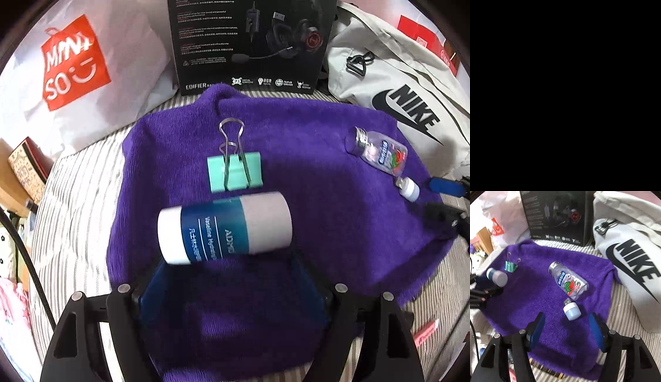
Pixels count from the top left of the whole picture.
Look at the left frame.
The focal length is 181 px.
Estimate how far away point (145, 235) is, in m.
0.105
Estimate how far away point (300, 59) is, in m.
0.178
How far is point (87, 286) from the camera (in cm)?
10.8
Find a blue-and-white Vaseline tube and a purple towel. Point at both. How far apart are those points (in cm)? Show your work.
Blue-and-white Vaseline tube: pixel (225, 228), depth ≈ 9.1 cm
Purple towel: pixel (294, 165), depth ≈ 15.5 cm
Offset in the image plane ≈ 7.7 cm
Depth offset = 15.5 - 9.1 = 6.4 cm
Distance = √(offset in the image plane² + depth offset²) = √(7.7² + 6.4²) = 10.0 cm
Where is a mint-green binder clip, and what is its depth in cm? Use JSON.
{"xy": [235, 173], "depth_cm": 13.6}
